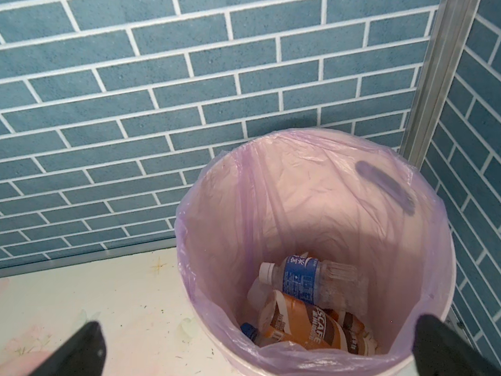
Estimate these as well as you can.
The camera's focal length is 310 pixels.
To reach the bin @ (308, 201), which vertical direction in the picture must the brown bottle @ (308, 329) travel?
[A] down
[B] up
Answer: [B] up
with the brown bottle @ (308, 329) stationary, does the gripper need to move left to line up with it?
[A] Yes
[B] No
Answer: [B] No
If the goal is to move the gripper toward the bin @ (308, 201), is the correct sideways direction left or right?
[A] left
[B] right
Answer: [B] right
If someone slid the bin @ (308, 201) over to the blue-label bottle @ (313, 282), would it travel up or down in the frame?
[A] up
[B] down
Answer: [B] down
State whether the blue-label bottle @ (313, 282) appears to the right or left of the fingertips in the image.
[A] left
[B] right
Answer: [B] right
